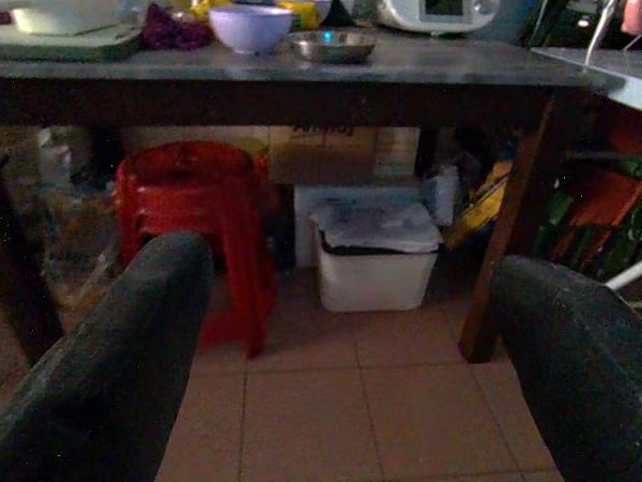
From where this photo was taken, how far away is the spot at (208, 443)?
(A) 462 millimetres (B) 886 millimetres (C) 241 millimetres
(B)

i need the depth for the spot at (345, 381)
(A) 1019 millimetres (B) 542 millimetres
(A)

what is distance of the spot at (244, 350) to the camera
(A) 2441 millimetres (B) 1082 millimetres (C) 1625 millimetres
(B)

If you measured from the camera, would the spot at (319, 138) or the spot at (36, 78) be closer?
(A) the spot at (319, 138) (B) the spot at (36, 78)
(B)

